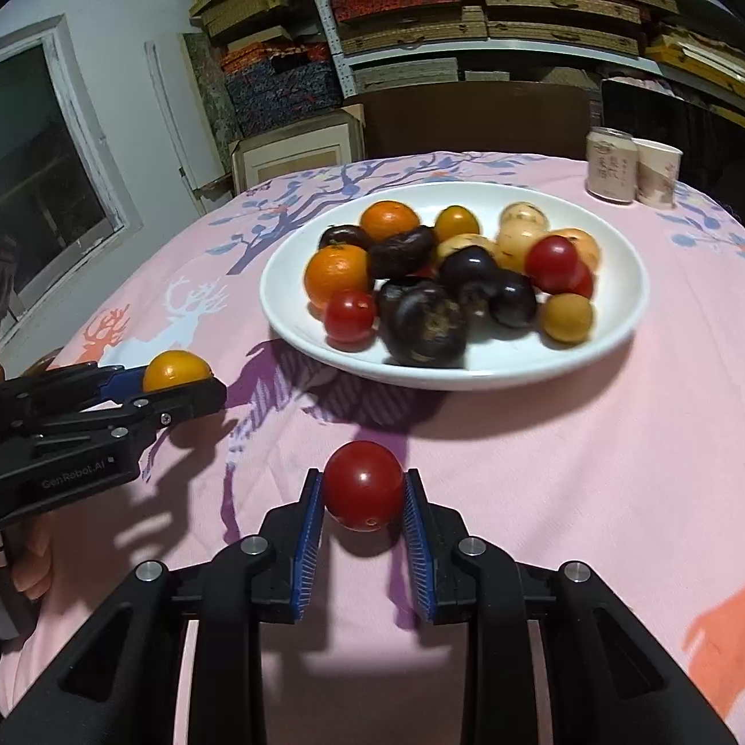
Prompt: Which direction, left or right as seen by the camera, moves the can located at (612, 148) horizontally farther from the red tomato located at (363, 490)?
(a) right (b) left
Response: a

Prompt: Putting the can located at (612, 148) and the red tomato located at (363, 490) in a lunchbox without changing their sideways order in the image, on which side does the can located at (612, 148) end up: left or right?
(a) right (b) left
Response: a

